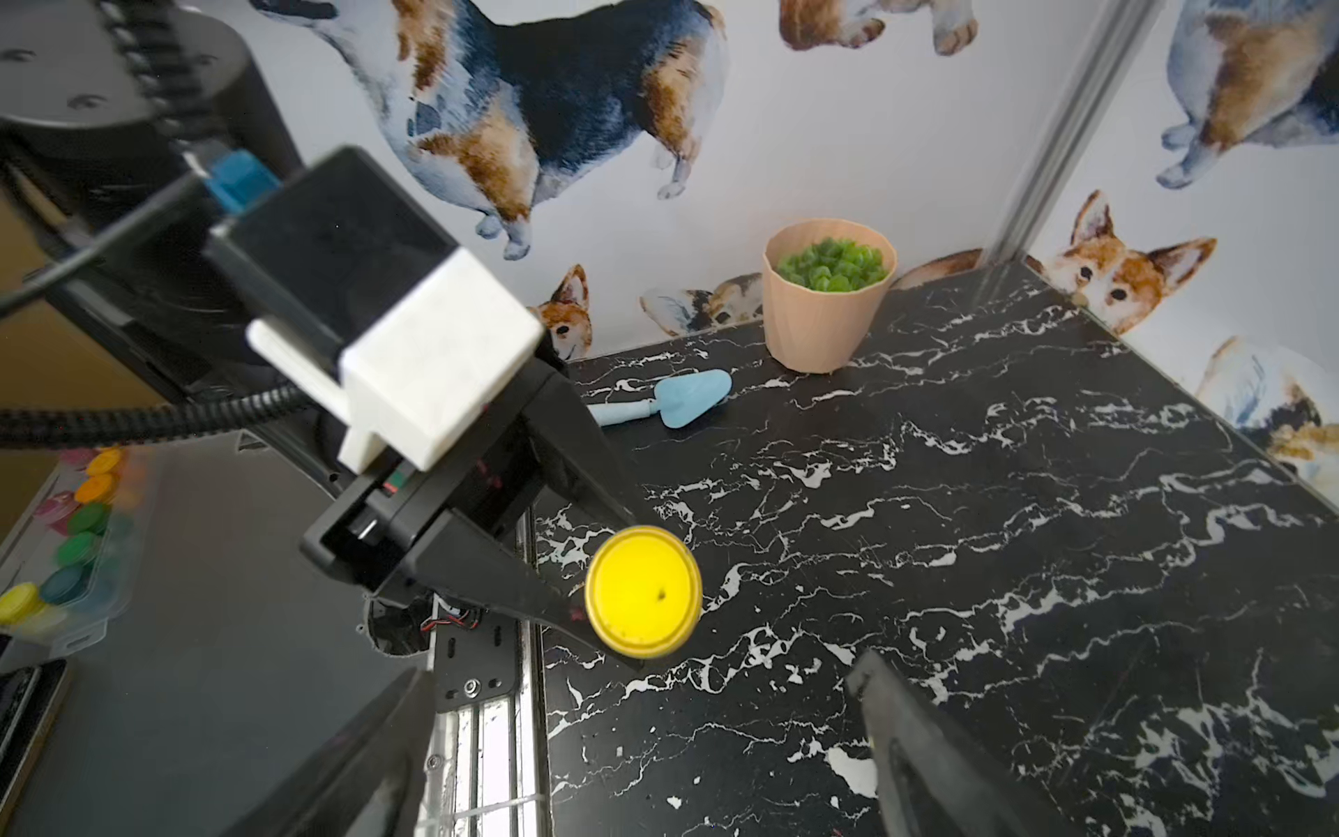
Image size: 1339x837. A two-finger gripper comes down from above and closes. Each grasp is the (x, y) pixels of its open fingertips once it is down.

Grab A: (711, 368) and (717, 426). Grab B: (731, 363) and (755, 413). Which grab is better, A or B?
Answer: A

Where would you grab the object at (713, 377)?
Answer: [[674, 372], [723, 414]]

